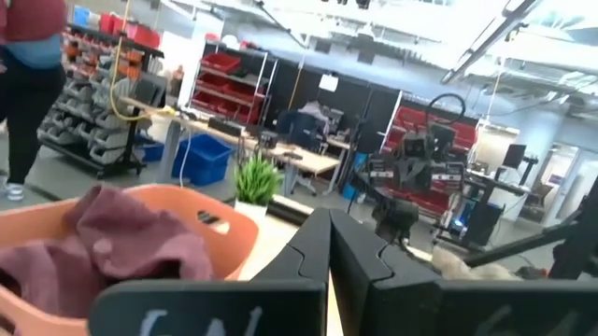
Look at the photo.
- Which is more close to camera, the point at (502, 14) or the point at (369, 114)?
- the point at (502, 14)
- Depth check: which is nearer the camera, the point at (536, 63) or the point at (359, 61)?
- the point at (536, 63)
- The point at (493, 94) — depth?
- approx. 4.22 m
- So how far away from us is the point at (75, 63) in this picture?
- approx. 2.93 m
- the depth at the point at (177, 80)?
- approx. 5.20 m
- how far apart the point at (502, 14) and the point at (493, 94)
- approx. 1.31 m
